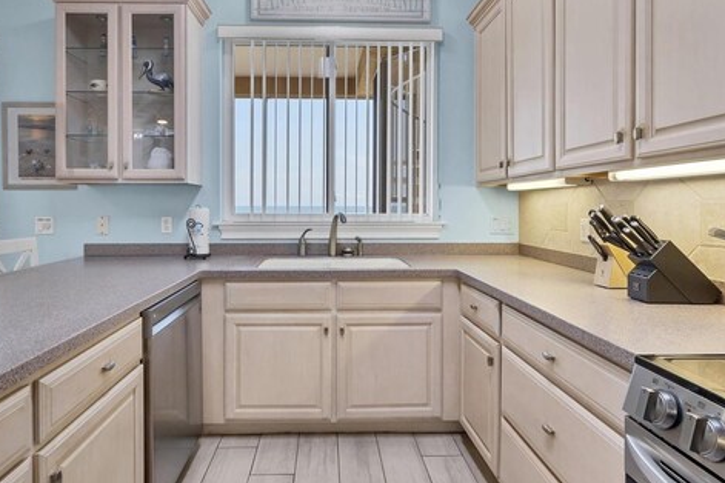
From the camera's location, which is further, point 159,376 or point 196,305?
point 196,305

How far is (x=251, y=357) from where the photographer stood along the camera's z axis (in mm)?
2298

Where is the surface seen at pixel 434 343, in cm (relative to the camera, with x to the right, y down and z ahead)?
(35, 50, 237)

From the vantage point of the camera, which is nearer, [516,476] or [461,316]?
[516,476]

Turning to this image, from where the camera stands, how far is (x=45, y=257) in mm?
2685

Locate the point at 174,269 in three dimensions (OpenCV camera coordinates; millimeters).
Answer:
(-900, 135, 2207)

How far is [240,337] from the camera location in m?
2.29

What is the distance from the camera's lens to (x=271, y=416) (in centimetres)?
232

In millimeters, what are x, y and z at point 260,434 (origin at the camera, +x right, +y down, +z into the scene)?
(-520, 976, 2402)

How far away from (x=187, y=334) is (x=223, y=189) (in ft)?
3.47

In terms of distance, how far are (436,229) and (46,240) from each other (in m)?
2.33

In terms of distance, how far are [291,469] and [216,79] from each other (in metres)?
2.16

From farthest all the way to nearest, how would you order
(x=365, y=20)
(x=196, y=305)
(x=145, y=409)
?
(x=365, y=20) > (x=196, y=305) > (x=145, y=409)

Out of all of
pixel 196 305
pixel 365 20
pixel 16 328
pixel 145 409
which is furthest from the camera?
pixel 365 20

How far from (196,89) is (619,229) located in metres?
2.22

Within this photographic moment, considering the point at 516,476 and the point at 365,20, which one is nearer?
the point at 516,476

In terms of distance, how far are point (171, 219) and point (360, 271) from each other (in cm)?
125

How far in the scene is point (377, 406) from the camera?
2.37 meters

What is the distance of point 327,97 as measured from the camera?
284 cm

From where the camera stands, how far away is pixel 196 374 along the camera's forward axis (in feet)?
7.05

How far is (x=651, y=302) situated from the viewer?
1.54 meters

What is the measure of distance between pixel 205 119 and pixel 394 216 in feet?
4.24

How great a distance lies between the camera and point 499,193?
2.97 meters
